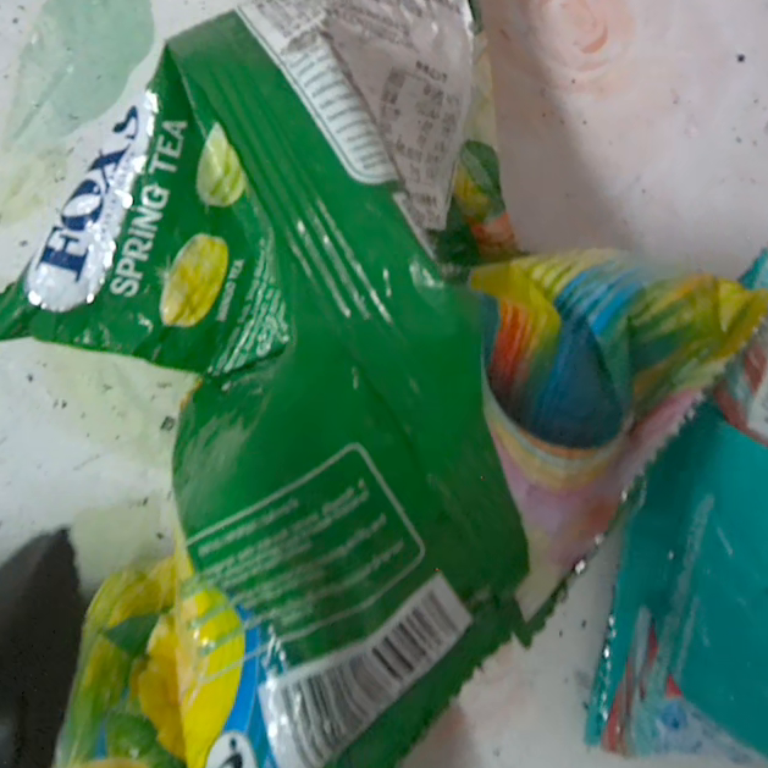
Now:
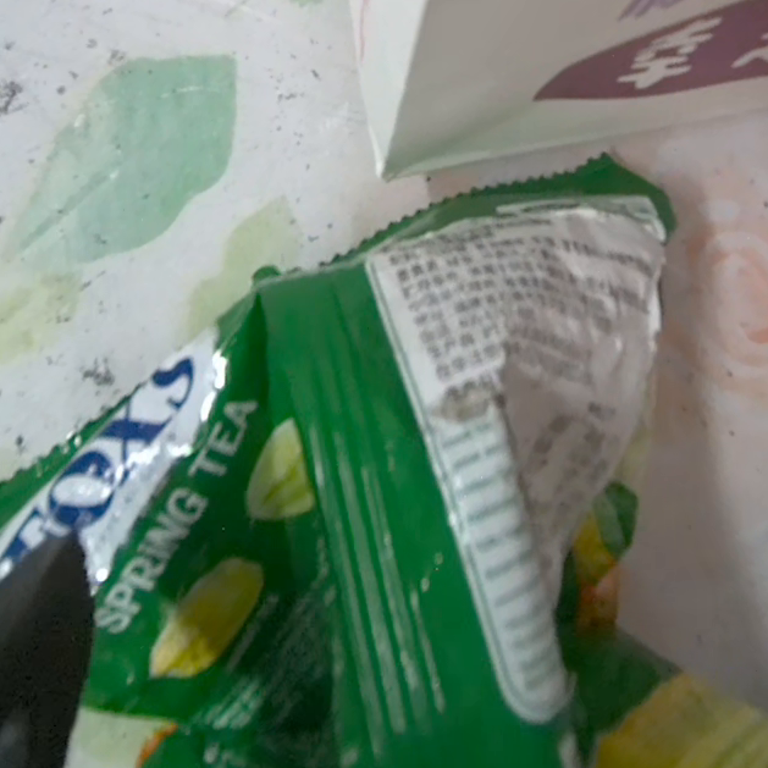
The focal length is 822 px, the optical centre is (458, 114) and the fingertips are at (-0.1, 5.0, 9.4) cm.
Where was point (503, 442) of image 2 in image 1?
[337, 66]
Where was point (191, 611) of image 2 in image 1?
[179, 275]
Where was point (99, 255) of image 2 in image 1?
[74, 128]
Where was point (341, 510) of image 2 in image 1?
[256, 163]
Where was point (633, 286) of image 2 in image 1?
out of view
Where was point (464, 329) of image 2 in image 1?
[299, 11]
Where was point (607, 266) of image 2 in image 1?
out of view
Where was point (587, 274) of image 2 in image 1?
out of view
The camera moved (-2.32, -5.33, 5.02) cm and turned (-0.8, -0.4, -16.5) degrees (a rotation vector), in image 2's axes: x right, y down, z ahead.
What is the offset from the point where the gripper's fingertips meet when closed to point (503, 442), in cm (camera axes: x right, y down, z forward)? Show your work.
In image 1: (337, 66)
Lens distortion: small
Without the rotation = (337, 66) rotated by (0.8, 0.4, 16.5) degrees = (363, 23)
Parallax in y = 23 − 442 = -419 px
Pixels from centre = 23 − 114 = -91 px
Depth = (focal length × move down − pixels from centre × move ahead) / parallax = (822 × (-5.33) − (-91) × 5.02) / (-419) = (-4381.26 − (-456.82)) / (-419) = -3924.44 / (-419) = 9.4 cm
Right of the camera ≈ 0.5 cm
Down from the camera ≈ 3.5 cm
Offset = (right, down, depth) − fingertips = (0.5, 3.5, 9.4) − (-0.1, 5.0, 9.4) = (0.6, -1.5, 0.0) cm
Between the fingers? maybe
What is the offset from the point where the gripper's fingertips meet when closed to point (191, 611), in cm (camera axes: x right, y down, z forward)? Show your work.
In image 1: (179, 275)
Lens distortion: small
Without the rotation = (179, 275) rotated by (0.8, 0.4, 16.5) degrees = (153, 178)
Parallax in y = 178 − 611 = -433 px
Pixels from centre = 178 − 114 = 64 px
Depth = (focal length × move down − pixels from centre × move ahead) / parallax = (822 × (-5.33) − 64 × 5.02) / (-433) = (-4381.26 − 321.28) / (-433) = -4702.54 / (-433) = 10.9 cm
Right of the camera ≈ -3.5 cm
Down from the camera ≈ 6.1 cm
Offset = (right, down, depth) − fingertips = (-3.5, 6.1, 10.9) − (-0.1, 5.0, 9.4) = (-3.4, 1.1, 1.5) cm
Between the fingers? maybe
